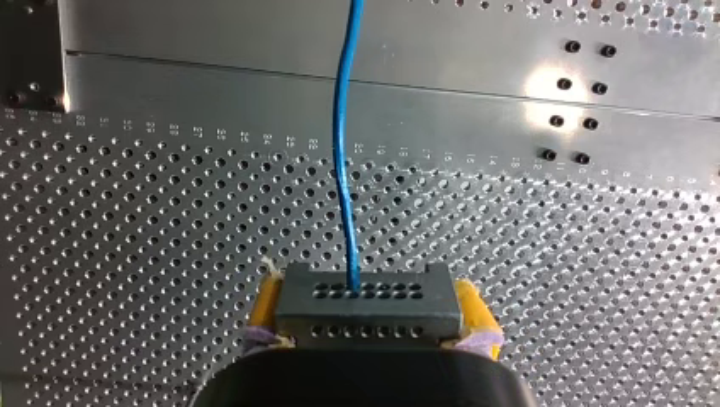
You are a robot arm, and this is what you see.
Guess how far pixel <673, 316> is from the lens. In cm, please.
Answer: 50.2 centimeters
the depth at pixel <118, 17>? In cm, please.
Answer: 41.4 centimeters
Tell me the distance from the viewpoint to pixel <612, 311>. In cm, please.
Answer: 49.9 centimeters
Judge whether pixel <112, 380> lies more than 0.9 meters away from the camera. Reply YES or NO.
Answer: NO
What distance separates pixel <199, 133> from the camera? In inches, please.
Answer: 17.5 inches
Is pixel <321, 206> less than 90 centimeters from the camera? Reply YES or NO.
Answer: YES
